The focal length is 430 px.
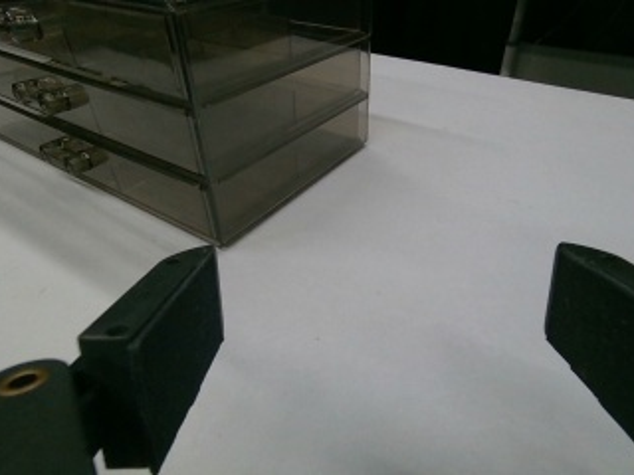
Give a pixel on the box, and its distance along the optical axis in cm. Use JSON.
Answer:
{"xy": [173, 97], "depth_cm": 17.0}

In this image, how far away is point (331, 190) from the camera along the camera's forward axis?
0.247m

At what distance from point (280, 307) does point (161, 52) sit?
10.7 cm

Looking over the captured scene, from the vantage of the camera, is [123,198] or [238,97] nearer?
[238,97]

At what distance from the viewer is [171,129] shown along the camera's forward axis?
18.3 centimetres

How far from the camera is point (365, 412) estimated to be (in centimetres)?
13.9

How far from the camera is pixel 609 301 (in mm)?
73

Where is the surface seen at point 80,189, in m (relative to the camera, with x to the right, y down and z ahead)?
(-0.137, -0.028, 0.257)

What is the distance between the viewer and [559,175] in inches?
9.99

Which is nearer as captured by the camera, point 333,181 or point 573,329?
point 573,329

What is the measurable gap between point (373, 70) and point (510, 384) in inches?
14.05

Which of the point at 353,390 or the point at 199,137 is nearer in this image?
the point at 353,390

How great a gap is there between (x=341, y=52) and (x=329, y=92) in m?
0.021

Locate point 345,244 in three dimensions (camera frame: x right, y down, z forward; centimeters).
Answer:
(1.4, 0.3, 20.9)

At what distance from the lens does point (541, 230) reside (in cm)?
21.1

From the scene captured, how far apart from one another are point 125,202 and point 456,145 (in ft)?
0.689

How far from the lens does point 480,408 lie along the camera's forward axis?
13.8 cm

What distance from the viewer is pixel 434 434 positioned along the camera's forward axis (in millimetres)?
132
